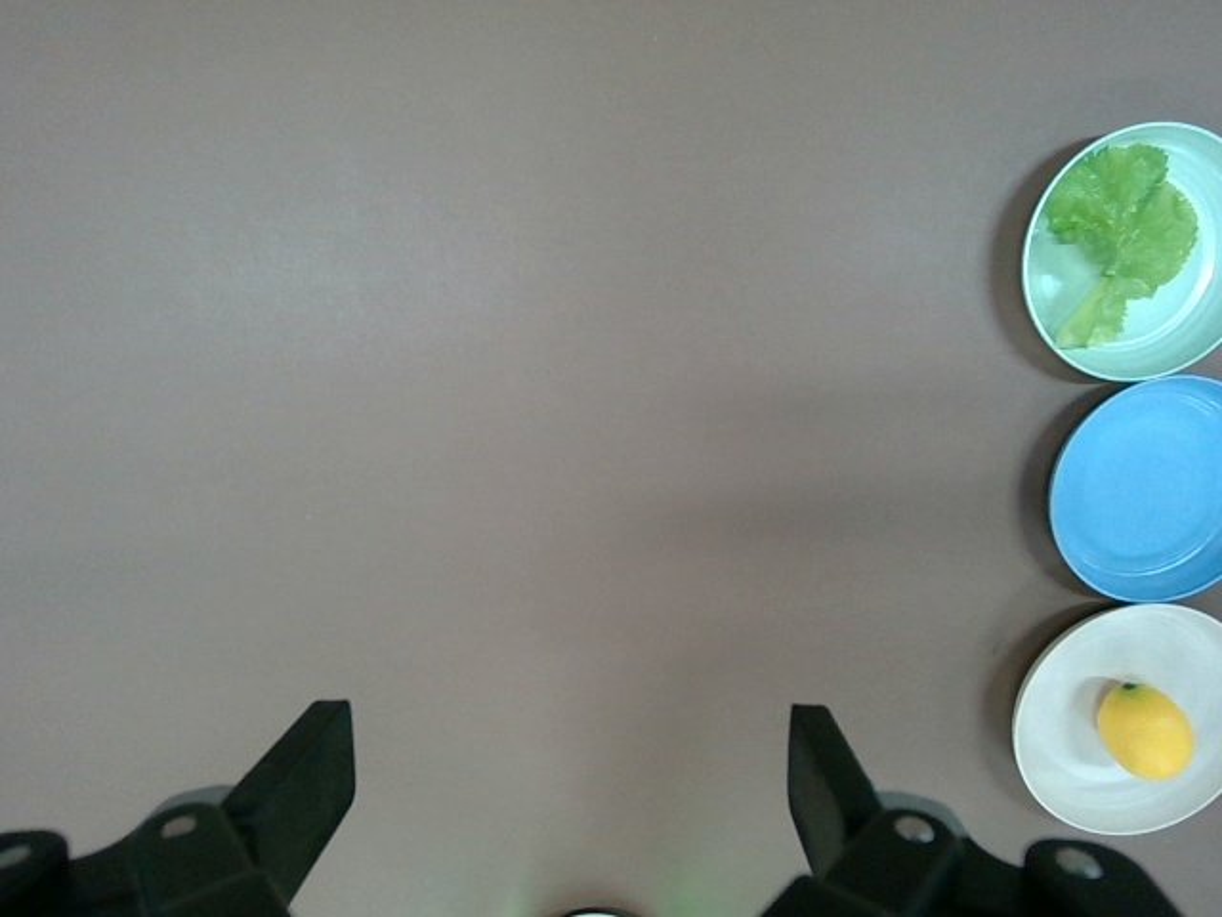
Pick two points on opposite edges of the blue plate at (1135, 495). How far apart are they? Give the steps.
True span ~ 19.2 cm
Edge pixels: (1136, 384), (1136, 600)
Span in the image = 600 - 384 = 216 px
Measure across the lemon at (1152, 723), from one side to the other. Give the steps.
True span ~ 6.8 cm
Edge pixels: (1116, 759), (1173, 703)
Span in the image = sqrt((1173 - 1116)**2 + (759 - 703)**2) = 80 px
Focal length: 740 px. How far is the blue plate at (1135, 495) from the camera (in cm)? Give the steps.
Distance = focal length * true span / span in the image = 740 * 19.2 / 216 = 65.8 cm
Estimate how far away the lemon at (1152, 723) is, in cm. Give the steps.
Distance = focal length * true span / span in the image = 740 * 6.8 / 80 = 62.9 cm
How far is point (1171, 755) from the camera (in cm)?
61.8
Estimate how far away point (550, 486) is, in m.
0.627
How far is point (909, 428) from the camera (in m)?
0.628
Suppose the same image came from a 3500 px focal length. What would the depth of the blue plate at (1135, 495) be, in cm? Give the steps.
Distance = focal length * true span / span in the image = 3500 * 19.2 / 216 = 311.1 cm
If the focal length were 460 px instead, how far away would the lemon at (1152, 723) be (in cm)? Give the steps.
Distance = focal length * true span / span in the image = 460 * 6.8 / 80 = 39.1 cm
